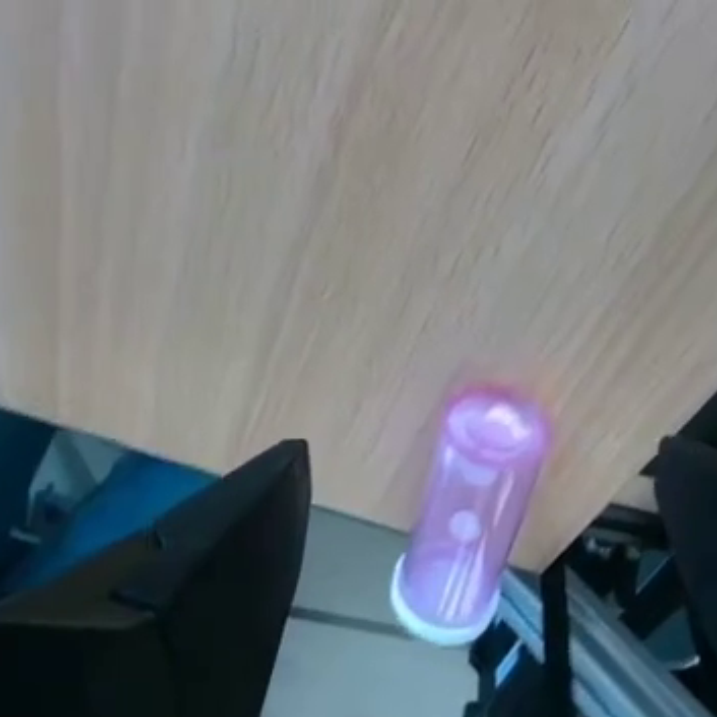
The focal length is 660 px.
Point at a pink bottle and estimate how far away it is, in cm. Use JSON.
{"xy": [492, 445], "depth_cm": 14.0}
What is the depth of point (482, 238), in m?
0.121
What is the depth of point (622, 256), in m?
0.120
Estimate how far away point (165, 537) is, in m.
0.072
